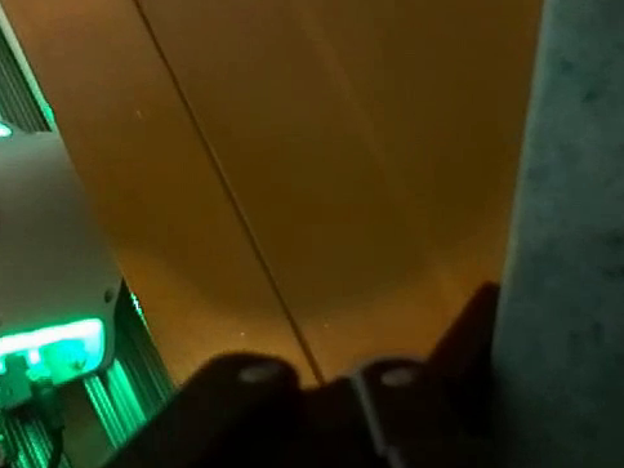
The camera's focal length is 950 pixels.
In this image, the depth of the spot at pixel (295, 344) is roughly 41.8cm.
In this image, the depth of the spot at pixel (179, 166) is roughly 45.0cm.
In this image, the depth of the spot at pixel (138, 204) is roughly 46.5cm.
